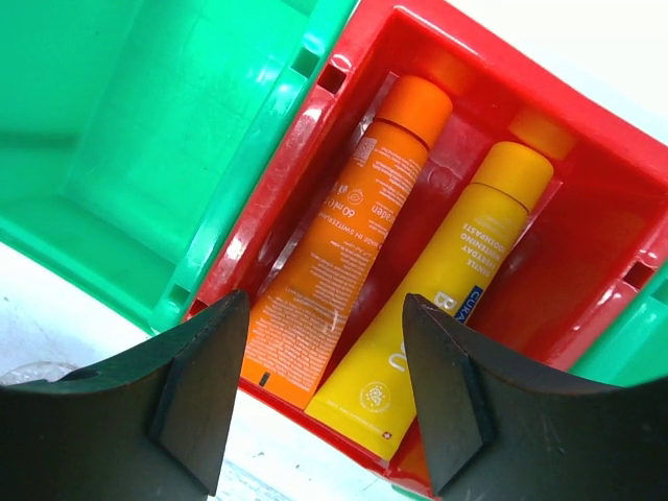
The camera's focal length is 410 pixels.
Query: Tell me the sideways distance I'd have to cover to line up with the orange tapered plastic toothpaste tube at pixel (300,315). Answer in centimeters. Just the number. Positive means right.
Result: -1.1
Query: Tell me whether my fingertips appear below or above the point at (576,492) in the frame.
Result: above
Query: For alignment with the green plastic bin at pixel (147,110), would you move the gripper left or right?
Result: left
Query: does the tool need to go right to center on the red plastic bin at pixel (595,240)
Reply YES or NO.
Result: YES
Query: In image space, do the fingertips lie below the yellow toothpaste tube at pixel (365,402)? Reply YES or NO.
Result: NO
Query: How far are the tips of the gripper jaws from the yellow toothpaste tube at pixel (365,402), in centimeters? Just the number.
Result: 6.3
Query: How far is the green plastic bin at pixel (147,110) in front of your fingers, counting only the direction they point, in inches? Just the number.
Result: 4.2
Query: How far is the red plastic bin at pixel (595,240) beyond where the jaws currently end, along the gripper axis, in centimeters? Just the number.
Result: 1.9
